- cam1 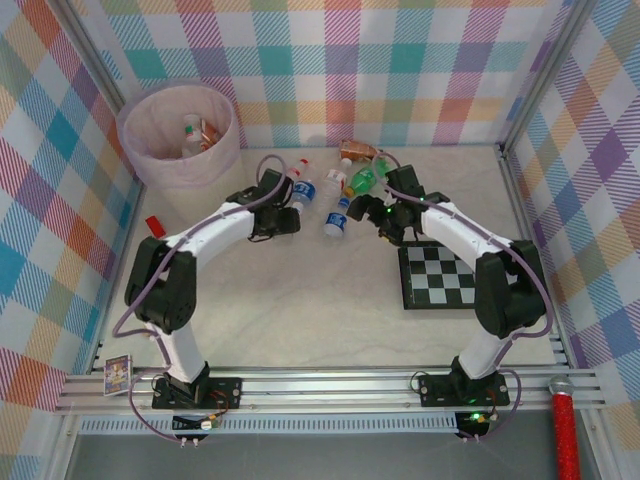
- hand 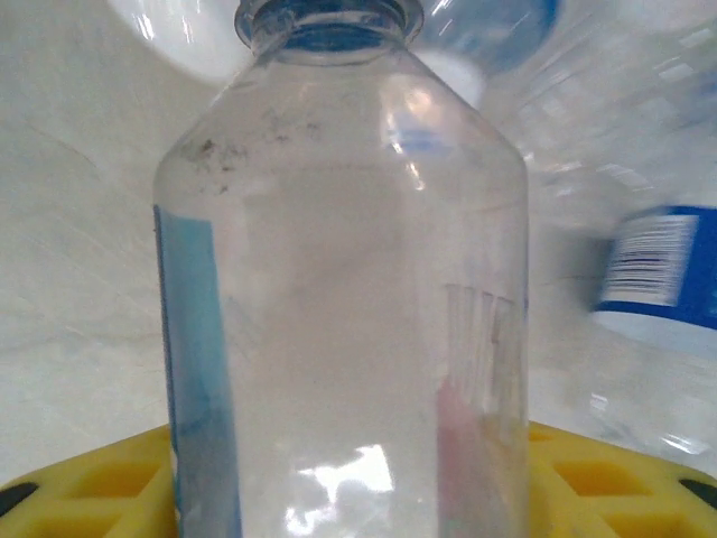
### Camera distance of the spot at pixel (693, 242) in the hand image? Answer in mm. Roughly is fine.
146 millimeters

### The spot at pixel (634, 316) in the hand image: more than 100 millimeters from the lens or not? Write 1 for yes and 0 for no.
1

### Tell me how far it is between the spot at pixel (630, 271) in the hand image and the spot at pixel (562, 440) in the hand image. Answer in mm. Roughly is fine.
108 millimeters

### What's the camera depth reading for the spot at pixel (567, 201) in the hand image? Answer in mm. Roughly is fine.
193 millimeters

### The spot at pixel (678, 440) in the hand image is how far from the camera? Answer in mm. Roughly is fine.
201 millimeters

